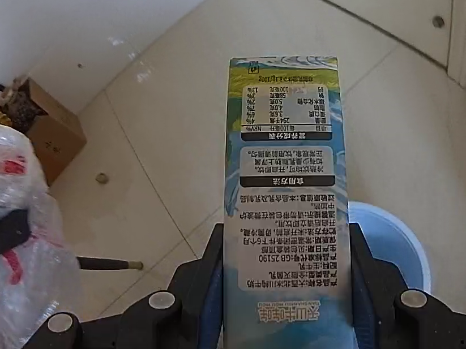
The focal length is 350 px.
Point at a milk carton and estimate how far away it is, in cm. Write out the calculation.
Pixel: (285, 224)
Edges: (224, 235), (348, 233)
Size in the image = sqrt((348 - 224)**2 + (235 - 233)**2) = 124 px
True size ~ 3.7 cm
Depth = focal length * true size / size in the image = 350 * 3.7 / 124 = 10.4 cm
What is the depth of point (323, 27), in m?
1.041
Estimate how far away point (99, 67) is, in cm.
117.8
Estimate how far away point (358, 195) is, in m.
0.771
